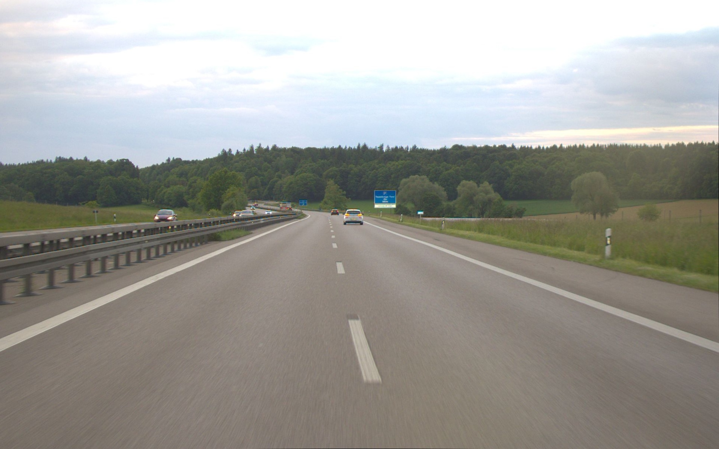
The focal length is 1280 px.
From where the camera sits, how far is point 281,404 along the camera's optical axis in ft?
31.9

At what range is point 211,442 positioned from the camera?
8206mm

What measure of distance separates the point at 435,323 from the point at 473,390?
590 centimetres

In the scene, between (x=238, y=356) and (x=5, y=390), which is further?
(x=238, y=356)

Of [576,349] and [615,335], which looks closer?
[576,349]

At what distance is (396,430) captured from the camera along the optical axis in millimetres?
8743

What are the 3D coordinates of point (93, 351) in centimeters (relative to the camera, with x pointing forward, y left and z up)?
(1302, 268, -133)

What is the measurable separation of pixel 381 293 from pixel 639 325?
6055 mm

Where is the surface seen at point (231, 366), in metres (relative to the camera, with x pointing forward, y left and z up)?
(11.95, 1.17, -1.35)

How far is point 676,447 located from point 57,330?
8.85 metres

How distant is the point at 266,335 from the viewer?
48.3 feet

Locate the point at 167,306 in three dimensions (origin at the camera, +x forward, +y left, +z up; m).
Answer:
(18.78, 2.78, -1.25)

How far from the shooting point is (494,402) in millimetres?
9952

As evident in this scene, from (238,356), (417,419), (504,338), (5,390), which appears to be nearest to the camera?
(417,419)

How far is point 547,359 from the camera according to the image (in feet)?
42.0

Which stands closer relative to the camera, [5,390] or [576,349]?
[5,390]

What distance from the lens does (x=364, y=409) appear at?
9473 mm

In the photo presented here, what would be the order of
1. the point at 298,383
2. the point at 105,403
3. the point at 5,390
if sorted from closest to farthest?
1. the point at 105,403
2. the point at 5,390
3. the point at 298,383

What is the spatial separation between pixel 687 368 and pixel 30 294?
1332cm

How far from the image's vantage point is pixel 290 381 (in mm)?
10974

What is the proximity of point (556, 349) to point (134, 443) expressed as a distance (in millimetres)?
6617

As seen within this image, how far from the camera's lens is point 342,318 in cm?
1693

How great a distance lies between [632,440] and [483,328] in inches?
296
